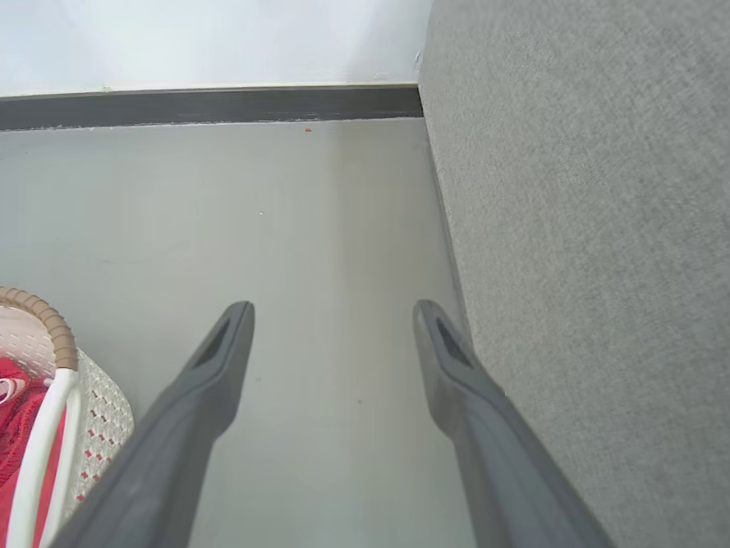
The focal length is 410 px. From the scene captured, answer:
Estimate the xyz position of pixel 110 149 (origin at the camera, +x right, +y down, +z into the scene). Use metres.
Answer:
(-0.319, -0.158, 0.496)

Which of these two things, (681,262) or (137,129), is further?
(137,129)

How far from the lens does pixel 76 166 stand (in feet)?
1.571

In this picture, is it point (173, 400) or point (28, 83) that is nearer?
point (173, 400)

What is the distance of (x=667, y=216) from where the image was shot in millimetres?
124

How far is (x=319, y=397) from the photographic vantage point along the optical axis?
34.9 cm

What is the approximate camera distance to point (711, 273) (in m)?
0.110

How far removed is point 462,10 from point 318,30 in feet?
0.672

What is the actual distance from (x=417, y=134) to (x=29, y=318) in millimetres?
450

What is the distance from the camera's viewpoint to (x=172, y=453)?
62 millimetres

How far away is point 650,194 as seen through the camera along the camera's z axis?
0.427ft

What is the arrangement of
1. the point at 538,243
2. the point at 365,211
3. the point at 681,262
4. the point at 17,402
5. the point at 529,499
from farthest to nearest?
the point at 365,211, the point at 17,402, the point at 538,243, the point at 681,262, the point at 529,499

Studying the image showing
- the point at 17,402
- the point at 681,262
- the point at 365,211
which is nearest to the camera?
the point at 681,262

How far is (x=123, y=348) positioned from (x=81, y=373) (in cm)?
14.8

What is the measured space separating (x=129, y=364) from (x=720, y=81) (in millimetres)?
423

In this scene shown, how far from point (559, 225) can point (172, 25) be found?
0.457 meters

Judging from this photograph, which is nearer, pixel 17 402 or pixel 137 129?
pixel 17 402

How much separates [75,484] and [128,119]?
1.522 ft

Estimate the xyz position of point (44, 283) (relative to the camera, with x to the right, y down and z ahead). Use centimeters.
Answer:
(-33.0, 0.8, 39.3)

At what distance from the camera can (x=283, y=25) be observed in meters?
0.438

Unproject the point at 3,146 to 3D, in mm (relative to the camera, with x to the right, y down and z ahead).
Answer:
(-466, -166, 493)

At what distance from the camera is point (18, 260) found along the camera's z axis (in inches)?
15.99

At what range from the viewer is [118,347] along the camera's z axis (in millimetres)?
363
